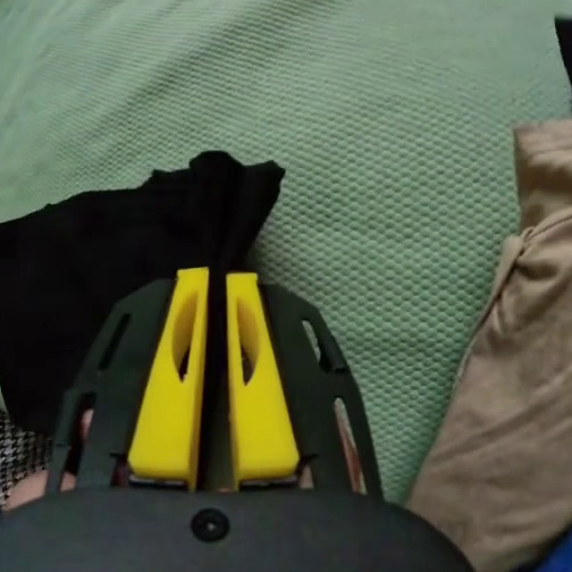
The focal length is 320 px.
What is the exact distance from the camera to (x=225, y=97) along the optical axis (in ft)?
0.944

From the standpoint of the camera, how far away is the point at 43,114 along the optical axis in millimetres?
346

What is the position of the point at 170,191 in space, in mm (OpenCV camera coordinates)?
(-112, -95, 290)

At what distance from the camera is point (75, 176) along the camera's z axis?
0.330 metres

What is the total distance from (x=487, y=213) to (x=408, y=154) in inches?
3.22

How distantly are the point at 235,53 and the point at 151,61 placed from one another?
0.370ft

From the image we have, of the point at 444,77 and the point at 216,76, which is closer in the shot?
the point at 444,77

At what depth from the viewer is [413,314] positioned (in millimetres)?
252

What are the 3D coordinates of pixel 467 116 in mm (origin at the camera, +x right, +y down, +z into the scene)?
(164, -143, 234)

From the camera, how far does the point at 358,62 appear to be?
0.256 m

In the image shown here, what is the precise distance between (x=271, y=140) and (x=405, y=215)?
137 mm

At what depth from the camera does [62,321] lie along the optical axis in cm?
31.9

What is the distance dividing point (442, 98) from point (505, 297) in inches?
7.19

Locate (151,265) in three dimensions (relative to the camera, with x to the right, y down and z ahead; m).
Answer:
(-0.132, -0.021, 0.292)

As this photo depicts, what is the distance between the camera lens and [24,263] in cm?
32.2

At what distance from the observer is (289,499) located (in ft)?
0.161

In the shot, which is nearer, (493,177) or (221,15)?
(493,177)

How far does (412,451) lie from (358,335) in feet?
0.387

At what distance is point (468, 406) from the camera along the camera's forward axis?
0.179 meters

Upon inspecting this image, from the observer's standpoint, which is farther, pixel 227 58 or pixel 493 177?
pixel 227 58

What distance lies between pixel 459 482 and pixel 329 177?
0.248 m
